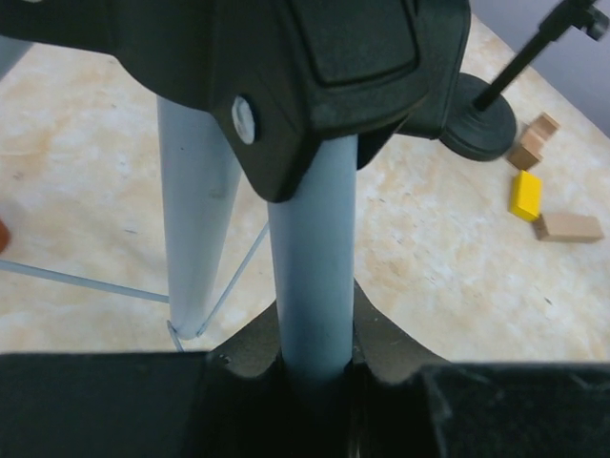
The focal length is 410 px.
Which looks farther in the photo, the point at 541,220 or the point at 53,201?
the point at 541,220

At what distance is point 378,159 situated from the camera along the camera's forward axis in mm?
388

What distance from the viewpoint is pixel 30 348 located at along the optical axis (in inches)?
9.85

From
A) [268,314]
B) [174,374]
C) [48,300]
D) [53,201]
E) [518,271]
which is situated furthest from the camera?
[518,271]

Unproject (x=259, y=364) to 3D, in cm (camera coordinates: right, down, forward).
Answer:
(-0.8, 2.4, 7.3)

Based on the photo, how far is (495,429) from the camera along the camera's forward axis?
0.036 meters

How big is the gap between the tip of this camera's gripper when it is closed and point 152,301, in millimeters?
173

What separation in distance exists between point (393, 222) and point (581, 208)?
9.55 inches

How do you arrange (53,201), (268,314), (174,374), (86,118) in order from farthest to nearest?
1. (86,118)
2. (53,201)
3. (268,314)
4. (174,374)

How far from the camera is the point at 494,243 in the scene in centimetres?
38.4

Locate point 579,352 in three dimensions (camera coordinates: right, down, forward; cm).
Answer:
(24.8, 11.1, 35.6)

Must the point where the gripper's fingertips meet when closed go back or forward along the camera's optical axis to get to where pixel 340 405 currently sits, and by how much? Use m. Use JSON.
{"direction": "back", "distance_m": 0.065}

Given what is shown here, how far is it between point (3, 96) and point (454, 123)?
0.390 meters

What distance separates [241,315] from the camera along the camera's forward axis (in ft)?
0.960

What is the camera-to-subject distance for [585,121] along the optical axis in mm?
514

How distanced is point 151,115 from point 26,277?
15.2 centimetres

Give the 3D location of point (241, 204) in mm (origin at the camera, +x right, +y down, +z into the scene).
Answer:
(-50, -19, 330)

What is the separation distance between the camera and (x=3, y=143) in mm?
299

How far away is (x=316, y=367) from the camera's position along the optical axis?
0.262ft

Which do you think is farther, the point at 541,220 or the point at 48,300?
the point at 541,220

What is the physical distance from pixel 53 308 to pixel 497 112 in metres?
0.446

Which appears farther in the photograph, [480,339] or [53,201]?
[480,339]

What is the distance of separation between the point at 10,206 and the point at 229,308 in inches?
6.34

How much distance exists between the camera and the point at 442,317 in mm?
335

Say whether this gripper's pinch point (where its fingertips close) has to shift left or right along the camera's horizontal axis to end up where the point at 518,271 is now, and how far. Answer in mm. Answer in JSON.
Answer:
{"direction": "right", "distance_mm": 194}

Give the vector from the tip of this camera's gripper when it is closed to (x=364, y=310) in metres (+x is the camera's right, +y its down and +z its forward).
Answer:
(0.009, 0.002, -0.042)

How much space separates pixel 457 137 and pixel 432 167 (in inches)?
1.73
